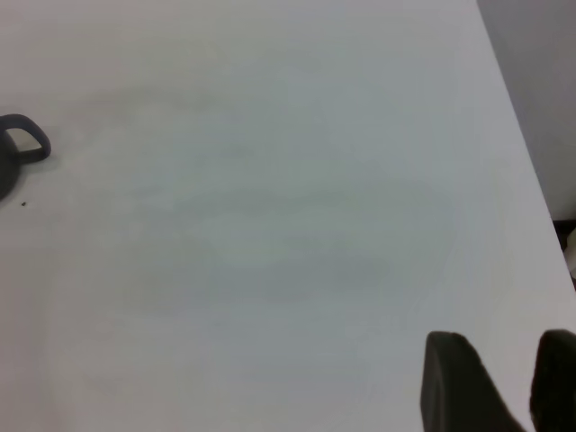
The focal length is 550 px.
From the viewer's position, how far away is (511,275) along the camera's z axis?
53.4 centimetres

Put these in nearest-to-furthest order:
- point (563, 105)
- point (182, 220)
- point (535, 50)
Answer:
point (182, 220)
point (535, 50)
point (563, 105)

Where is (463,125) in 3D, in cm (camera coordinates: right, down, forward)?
(20.6, -10.9, 63.2)

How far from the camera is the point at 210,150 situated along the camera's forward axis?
595mm

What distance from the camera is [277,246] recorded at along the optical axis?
1.766 ft

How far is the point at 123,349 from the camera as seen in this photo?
0.478m

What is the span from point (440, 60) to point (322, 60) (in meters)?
0.147

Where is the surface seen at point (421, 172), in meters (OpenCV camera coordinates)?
(0.150, -0.052, 0.594)

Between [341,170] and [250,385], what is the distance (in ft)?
0.812

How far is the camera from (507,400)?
472 millimetres

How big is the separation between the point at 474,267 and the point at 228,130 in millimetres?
297

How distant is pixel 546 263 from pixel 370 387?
0.731 feet

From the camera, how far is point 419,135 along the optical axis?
2.038ft

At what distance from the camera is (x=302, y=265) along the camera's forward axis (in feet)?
1.735

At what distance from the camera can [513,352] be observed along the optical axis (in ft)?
1.624

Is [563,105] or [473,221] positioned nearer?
[473,221]

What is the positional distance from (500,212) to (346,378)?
24.4 cm

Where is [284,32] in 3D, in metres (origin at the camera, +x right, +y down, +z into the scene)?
(0.002, -0.238, 0.697)

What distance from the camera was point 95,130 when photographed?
1.973 ft

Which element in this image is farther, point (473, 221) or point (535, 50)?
point (535, 50)

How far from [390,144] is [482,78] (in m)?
0.164

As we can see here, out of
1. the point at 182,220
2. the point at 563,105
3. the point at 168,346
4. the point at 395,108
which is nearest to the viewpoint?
the point at 168,346

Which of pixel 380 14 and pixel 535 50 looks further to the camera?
pixel 535 50
